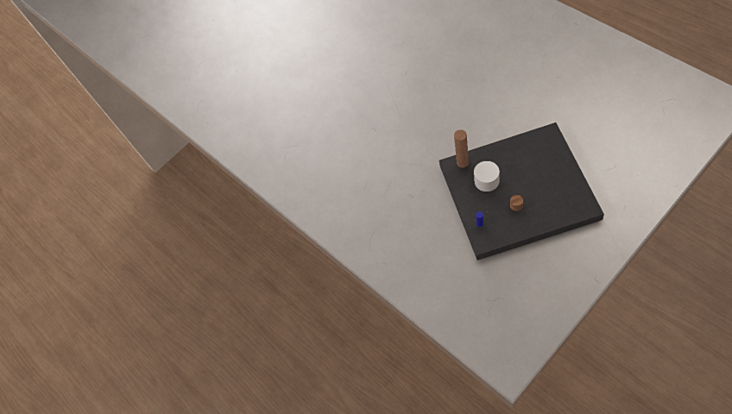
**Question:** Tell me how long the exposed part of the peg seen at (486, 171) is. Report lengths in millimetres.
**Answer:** 24 millimeters.

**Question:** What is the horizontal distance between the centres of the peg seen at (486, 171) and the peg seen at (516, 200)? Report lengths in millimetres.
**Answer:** 53 millimeters.

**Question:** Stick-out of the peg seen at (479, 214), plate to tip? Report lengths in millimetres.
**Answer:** 25 millimeters.

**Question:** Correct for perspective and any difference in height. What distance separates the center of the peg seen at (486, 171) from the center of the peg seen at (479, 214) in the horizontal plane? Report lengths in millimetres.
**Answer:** 65 millimeters.

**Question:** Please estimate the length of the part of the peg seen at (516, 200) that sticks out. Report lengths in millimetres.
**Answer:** 14 millimeters.

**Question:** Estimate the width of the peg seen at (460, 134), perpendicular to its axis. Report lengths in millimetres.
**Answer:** 16 millimeters.

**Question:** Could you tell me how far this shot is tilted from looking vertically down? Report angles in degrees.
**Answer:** 30 degrees.

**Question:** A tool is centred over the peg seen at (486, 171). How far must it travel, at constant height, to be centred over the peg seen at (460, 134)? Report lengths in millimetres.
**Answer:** 44 millimeters.

